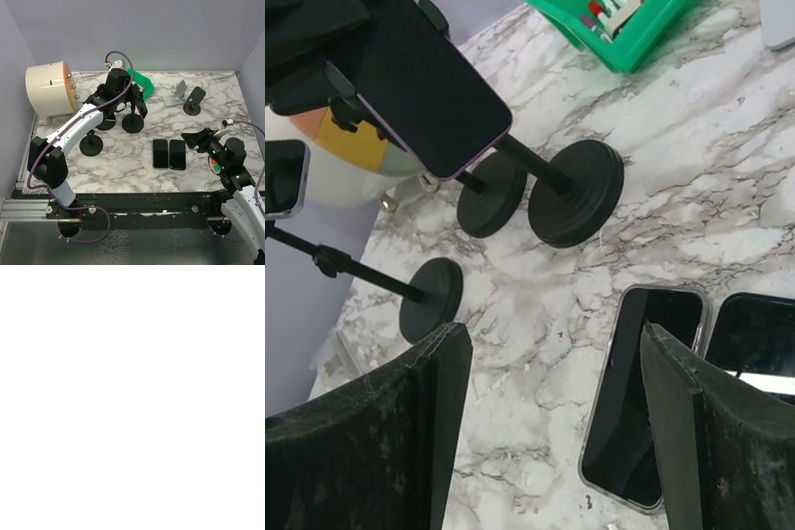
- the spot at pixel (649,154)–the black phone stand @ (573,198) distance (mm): 80
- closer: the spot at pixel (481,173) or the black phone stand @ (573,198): black phone stand @ (573,198)
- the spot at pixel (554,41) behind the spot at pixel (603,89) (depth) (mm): 115
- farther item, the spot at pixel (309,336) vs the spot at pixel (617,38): spot at pixel (309,336)
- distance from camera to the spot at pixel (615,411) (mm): 326
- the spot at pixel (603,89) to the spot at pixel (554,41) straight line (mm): 161
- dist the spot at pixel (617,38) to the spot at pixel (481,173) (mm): 225
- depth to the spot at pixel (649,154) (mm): 409
